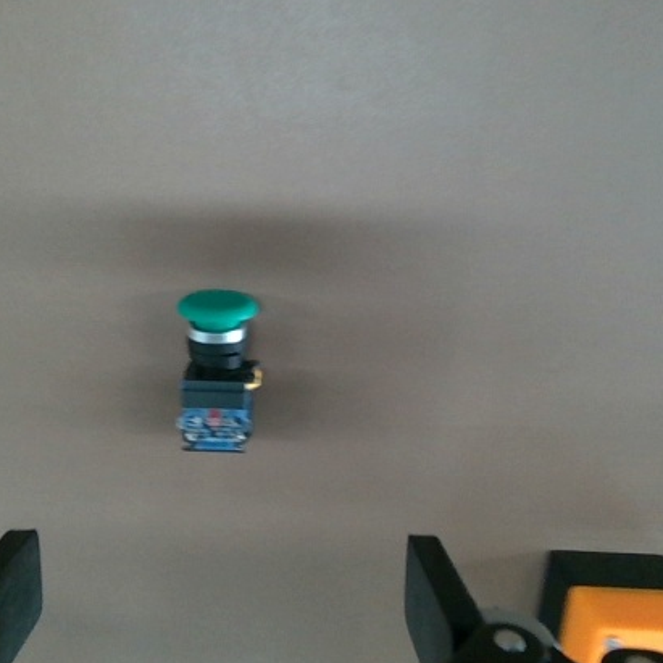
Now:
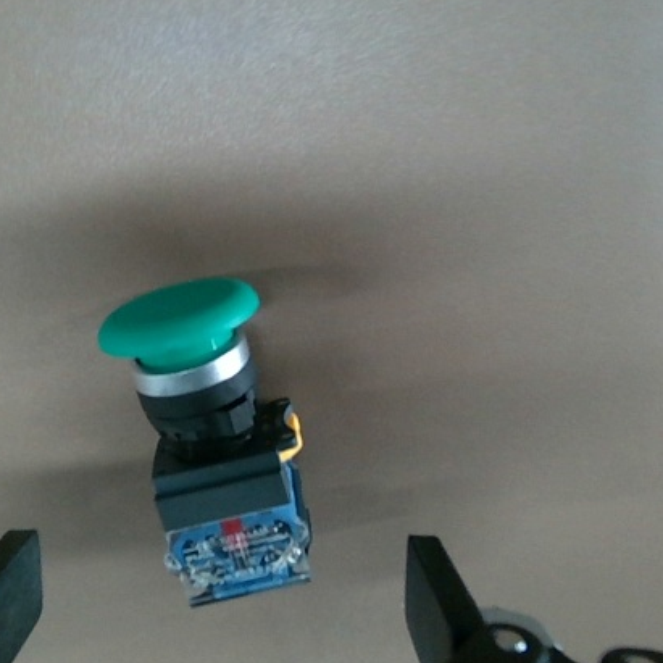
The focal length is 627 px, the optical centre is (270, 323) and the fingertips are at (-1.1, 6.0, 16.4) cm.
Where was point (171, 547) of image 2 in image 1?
[181, 416]
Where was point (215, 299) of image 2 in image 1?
[238, 304]
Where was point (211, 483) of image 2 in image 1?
[210, 389]
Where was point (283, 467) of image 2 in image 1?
[246, 391]
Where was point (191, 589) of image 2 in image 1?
[184, 440]
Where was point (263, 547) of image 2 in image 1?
[226, 428]
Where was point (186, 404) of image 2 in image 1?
[209, 348]
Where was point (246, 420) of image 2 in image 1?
[235, 364]
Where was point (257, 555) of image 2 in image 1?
[222, 432]
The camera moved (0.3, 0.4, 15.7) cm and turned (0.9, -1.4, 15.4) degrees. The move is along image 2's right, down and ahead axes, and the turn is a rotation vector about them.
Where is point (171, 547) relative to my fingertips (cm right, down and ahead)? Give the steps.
Same point in image 1: (181, 416)
Lens distortion: small
With the camera's turn undone = (181, 416) rotated by (-0.9, 1.4, -15.4) degrees = (225, 444)
Parallax in y = 444 - 547 = -103 px
Pixels from centre = 444 - 323 = 121 px
Depth = (focal length * move down - pixels from centre * move ahead) / parallax = (627 * 0.4 - 121 * 15.7) / (-103) = (250.8 - 1899.7) / (-103) = -1648.9 / (-103) = 16.0 cm
Right of the camera = (x - centre x) * depth / focal length = (171 - 270) * 16.0 / 627 = -2.5 cm
Down from the camera = (y - centre y) * depth / focal length = (547 - 323) * 16.0 / 627 = 5.7 cm
Offset = (right, down, depth) - fingertips = (-2.5, 5.7, 16.0) - (-1.1, 6.0, 16.4) = (-1.4, -0.3, -0.4) cm
Between the fingers? yes
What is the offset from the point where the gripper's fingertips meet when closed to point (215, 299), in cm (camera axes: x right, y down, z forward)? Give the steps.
Same point in image 1: (238, 304)
Lens distortion: small, but the parallax is too slight for a reliable depth
Depth by eye ≈ 14.7 cm
Right of the camera = (x - centre x) * depth / focal length = (215 - 270) * 14.7 / 627 = -1.3 cm
Down from the camera = (y - centre y) * depth / focal length = (299 - 323) * 14.7 / 627 = -0.6 cm
Offset = (right, down, depth) - fingertips = (-1.3, -0.6, 14.7) - (-1.1, 6.0, 16.4) = (-0.2, -6.6, -1.7) cm
Between the fingers? no
